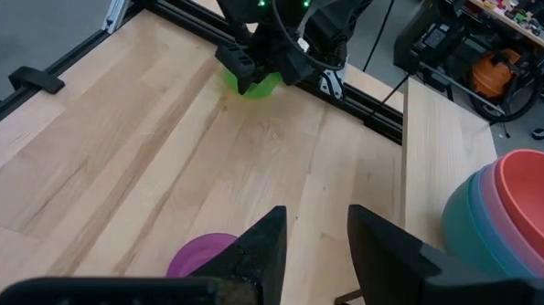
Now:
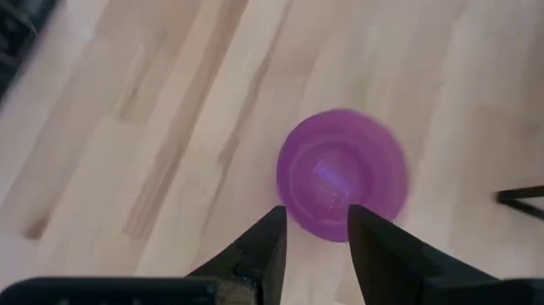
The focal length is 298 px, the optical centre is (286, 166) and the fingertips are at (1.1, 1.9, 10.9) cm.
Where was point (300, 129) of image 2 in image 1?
[190, 245]
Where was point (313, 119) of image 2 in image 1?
[200, 238]
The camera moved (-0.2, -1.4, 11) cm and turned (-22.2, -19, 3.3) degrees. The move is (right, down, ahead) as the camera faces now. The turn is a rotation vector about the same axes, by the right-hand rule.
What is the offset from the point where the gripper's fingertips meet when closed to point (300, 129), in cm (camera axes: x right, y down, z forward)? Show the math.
Match in image 1: (190, 245)
Lens distortion: small
Without the rotation = (190, 245) rotated by (22.2, 19, -3.3) degrees = (295, 128)
Disparity in x = 295 - 300 = -5 px, too small to triangulate
Depth by eye ≈ 30.0 cm
Right of the camera = (x - centre x) × depth / focal length = (300 - 286) × 30.0 / 298 = 1.4 cm
Down from the camera = (y - centre y) × depth / focal length = (129 - 166) × 30.0 / 298 = -3.7 cm
Offset = (right, down, depth) - fingertips = (1.4, -3.7, 30.0) - (1.1, 1.9, 10.9) = (0.3, -5.6, 19.1) cm
Would the fingertips close on that exact spot? no
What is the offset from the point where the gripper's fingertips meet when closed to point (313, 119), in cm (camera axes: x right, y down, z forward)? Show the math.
Match in image 1: (200, 238)
Lens distortion: small
Without the rotation = (200, 238) rotated by (22.2, 19, -3.3) degrees = (304, 121)
Disparity in x = 304 - 313 = -9 px, too small to triangulate
Depth by eye ≈ 30.4 cm
Right of the camera = (x - centre x) × depth / focal length = (313 - 286) × 30.4 / 298 = 2.8 cm
Down from the camera = (y - centre y) × depth / focal length = (119 - 166) × 30.4 / 298 = -4.8 cm
Offset = (right, down, depth) - fingertips = (2.8, -4.8, 30.4) - (1.1, 1.9, 10.9) = (1.7, -6.7, 19.5) cm
Would the fingertips close on that exact spot? no
